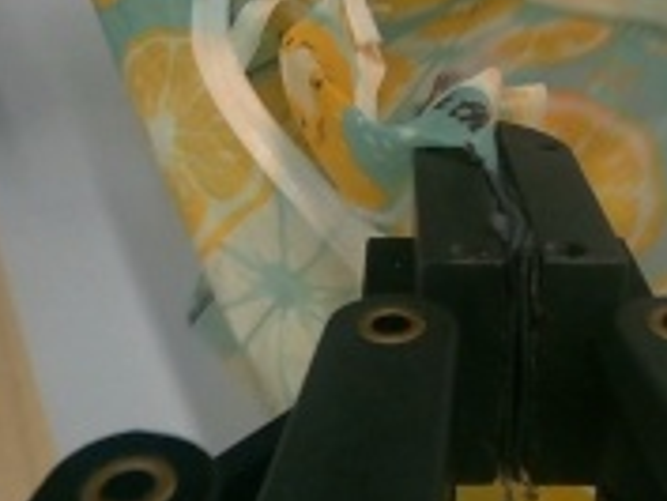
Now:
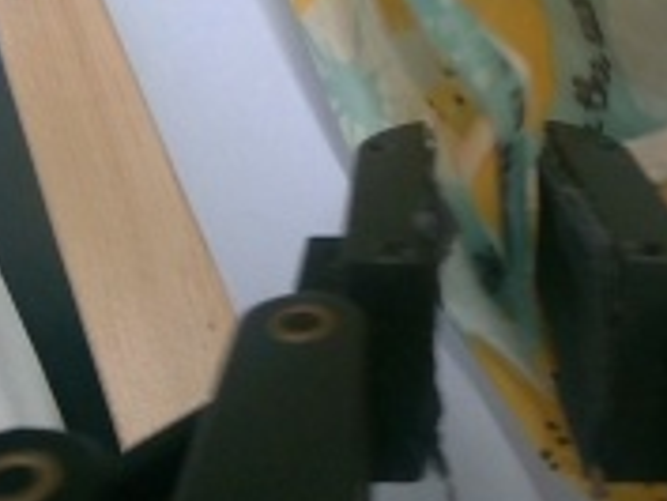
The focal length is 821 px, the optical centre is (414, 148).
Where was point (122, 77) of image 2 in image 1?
hidden
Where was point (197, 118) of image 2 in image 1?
out of view
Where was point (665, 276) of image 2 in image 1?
on the gripper
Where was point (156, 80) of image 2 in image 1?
out of view
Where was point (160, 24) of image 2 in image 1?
hidden
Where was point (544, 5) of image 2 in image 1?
hidden
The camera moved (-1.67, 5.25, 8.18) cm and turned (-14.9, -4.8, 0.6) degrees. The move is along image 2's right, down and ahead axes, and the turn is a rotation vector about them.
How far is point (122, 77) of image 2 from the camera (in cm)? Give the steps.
Match in image 1: hidden, so can't triangulate
Depth ≈ 18.0 cm
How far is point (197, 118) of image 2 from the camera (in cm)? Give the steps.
Match in image 1: out of view, so can't triangulate
Depth ≈ 16.1 cm
